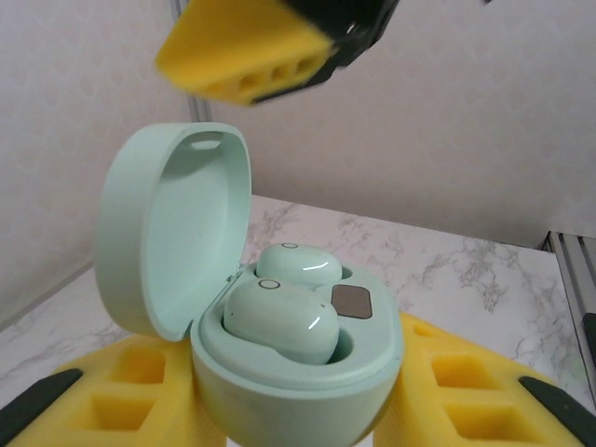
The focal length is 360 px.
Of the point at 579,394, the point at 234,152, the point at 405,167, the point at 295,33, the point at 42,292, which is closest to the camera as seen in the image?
the point at 234,152

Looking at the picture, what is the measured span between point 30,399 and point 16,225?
1.930 feet

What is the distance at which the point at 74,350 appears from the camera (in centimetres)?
45.7

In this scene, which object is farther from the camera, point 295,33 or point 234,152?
point 295,33

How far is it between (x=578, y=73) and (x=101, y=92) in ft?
2.426

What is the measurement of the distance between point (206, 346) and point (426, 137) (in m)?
0.677

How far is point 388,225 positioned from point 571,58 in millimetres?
371

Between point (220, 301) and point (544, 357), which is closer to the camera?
point (220, 301)

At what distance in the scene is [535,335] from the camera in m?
0.459

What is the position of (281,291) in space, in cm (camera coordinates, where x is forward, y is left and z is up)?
(6.5, 0.3, -1.2)

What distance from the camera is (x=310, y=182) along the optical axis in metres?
0.810

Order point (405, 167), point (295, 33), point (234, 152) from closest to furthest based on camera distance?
1. point (234, 152)
2. point (295, 33)
3. point (405, 167)

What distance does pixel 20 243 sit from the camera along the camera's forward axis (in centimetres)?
52.4

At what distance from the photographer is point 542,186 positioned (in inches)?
24.56

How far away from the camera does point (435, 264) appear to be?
585mm

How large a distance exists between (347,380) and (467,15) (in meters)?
0.651

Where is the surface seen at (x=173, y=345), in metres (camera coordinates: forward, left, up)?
(0.068, 0.023, -0.023)

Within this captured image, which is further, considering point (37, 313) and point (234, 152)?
point (37, 313)

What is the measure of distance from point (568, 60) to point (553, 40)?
36 millimetres

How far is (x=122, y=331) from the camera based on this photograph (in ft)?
1.578

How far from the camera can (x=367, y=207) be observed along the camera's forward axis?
2.569 feet

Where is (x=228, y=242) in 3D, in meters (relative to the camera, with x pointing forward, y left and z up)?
(0.100, 0.019, -0.005)

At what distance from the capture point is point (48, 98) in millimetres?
518
